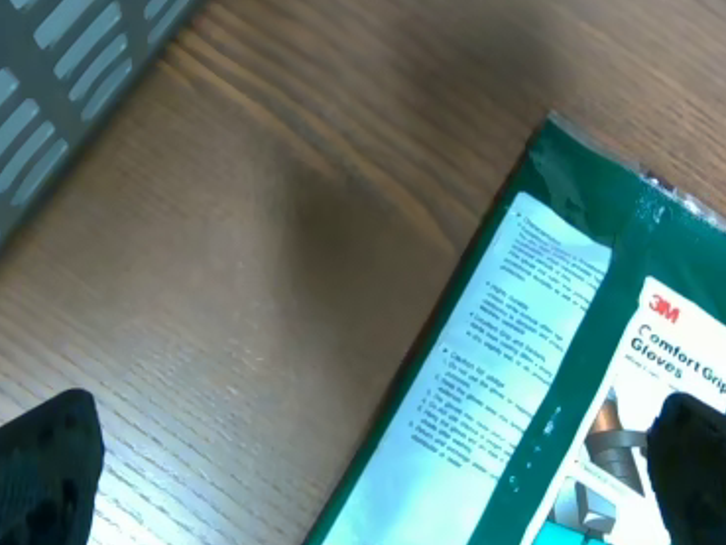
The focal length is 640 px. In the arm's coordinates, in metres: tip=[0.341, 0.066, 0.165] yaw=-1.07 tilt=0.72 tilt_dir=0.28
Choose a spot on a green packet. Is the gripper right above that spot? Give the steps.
Green packet: at (610, 302)
Spot straight below the gripper: (285, 386)
Offset right in the image ≈ 0.139 m
Offset up in the image ≈ 0.038 m
Image right, in the arm's axes = (cos(yaw), sin(yaw)) = (cos(-1.07), sin(-1.07)) = (0.480, -0.877)
Image up, in the arm's axes = (-sin(yaw), cos(yaw)) = (0.877, 0.480)
Move = offset right · image right + offset up · image up = 0.139 · (0.480, -0.877) + 0.038 · (0.877, 0.480) = (0.100, -0.104) m
Target = tip + move = (0.341, 0.066) + (0.100, -0.104) = (0.441, -0.038) m
Length of the move = √(0.100² + (-0.104)²) = 0.144 m
Lined up (within 0.02 m)? 0.144 ≥ 0.02, so no
